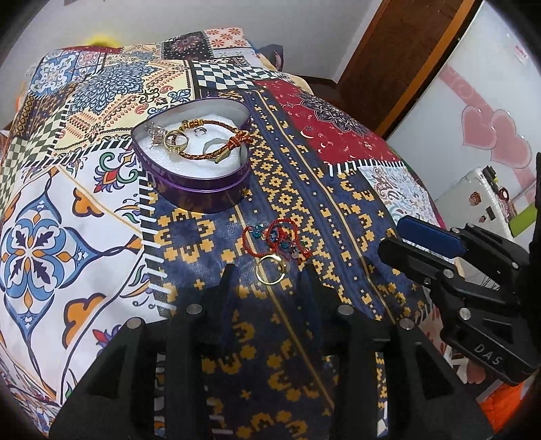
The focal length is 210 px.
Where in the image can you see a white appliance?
[480,199]

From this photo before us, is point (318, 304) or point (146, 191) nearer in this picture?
point (318, 304)

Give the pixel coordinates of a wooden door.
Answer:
(399,64)

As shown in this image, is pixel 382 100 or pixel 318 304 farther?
pixel 382 100

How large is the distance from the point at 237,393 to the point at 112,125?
239 mm

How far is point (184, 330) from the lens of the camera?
6.2 centimetres

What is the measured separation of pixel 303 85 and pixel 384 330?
0.51m

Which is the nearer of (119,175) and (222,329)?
(222,329)

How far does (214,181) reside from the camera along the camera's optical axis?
0.378ft

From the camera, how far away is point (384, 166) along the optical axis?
0.21 meters

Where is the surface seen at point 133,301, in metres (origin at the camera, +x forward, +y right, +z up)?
(0.094, -0.079, -0.048)

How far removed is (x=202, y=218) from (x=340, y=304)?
0.10 metres

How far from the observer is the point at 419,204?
0.630ft

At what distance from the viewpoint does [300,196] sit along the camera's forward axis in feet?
0.51

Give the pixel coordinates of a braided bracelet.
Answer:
[216, 142]

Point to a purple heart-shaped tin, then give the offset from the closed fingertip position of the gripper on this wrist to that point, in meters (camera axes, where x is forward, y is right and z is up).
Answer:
(202, 188), offset (-0.013, -0.040, 0.053)

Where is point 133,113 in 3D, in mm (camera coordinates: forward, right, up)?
(159, -141, 107)

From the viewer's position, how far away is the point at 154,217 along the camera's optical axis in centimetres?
12.7

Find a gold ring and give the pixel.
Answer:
(268, 269)

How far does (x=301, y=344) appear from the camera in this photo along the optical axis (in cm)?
10.4

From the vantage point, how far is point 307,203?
154 millimetres

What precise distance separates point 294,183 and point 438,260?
0.12m
